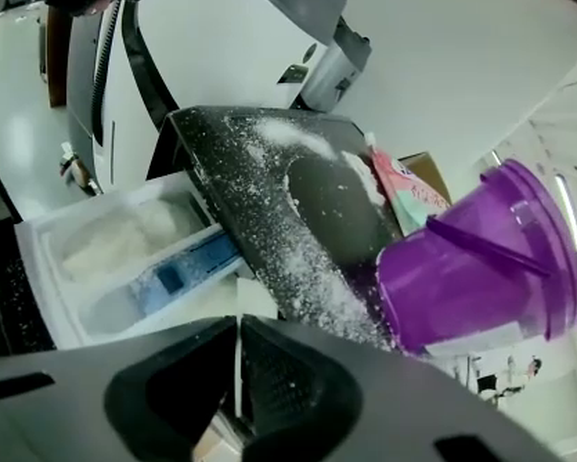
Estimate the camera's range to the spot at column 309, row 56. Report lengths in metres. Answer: ~0.41 metres.
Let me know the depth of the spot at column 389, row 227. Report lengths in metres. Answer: ~0.31 metres.
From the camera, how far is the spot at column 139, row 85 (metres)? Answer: ~0.28 metres.
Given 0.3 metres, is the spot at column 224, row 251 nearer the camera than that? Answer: Yes.
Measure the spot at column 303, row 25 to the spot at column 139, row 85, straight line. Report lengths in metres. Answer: ~0.34 metres.
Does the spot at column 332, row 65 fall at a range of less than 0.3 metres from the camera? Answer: No.
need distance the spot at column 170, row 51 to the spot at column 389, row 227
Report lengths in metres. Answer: ~0.47 metres.
